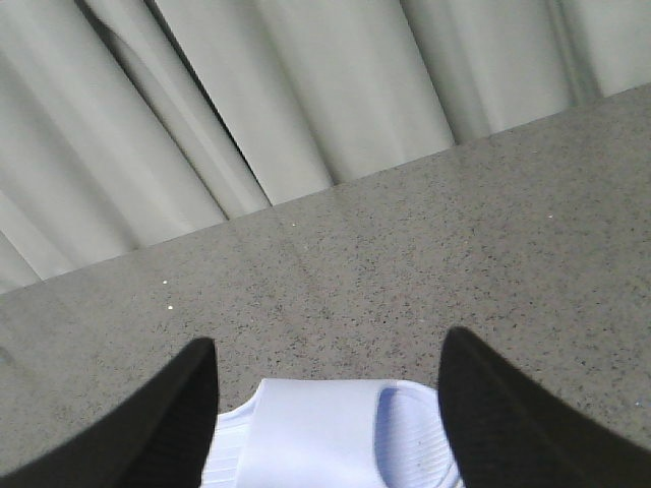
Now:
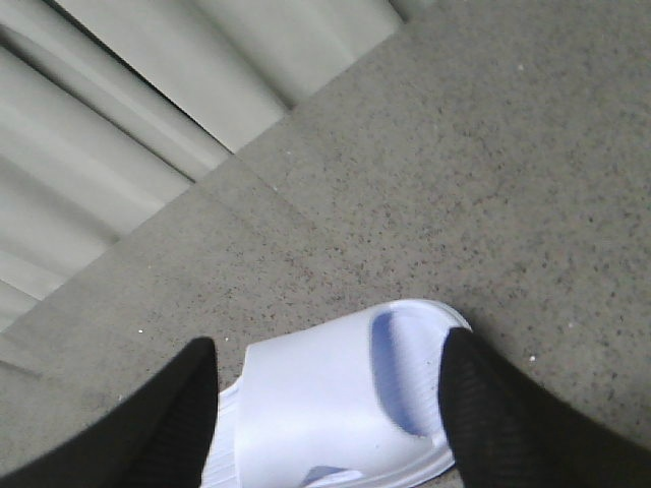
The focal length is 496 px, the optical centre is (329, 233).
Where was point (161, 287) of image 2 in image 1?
[172, 304]
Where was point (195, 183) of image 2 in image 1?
[229, 220]
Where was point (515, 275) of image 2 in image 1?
hidden
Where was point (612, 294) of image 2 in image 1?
hidden
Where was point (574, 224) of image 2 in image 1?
[568, 361]
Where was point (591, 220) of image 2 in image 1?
[584, 362]
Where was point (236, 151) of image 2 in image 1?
[275, 205]
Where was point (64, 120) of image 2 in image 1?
[137, 132]
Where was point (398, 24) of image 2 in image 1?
[450, 144]
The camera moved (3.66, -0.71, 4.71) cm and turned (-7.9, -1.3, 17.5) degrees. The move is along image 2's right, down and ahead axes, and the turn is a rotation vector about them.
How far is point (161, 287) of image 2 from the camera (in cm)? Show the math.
In image 1: (172, 304)
Lens distortion: small
With the camera's turn undone = (172, 304) rotated by (7.9, 1.3, -17.5) degrees = (204, 277)
Disparity in x = 204 - 161 = 43 px
Pixels from centre = 204 - 329 = -125 px
Depth = (focal length · move right - pixels from centre · move ahead) / disparity = (496 · 3.66 - (-125) · 4.71) / 43 = (1815.36 - (-588.75)) / 43 = 2404.11 / 43 = 55.9 cm
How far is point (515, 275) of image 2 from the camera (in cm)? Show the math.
In image 1: hidden, so can't triangulate
Depth by eye ≈ 27.0 cm
